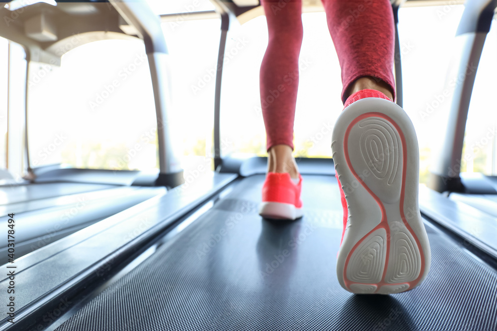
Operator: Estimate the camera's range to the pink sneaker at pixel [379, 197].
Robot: 40.6cm
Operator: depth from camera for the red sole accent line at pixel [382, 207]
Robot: 40.6cm
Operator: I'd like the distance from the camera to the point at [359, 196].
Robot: 40.8cm
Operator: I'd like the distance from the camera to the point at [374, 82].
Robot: 45.3cm
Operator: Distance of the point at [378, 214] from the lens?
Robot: 40.5cm
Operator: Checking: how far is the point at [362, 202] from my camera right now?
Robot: 40.8cm
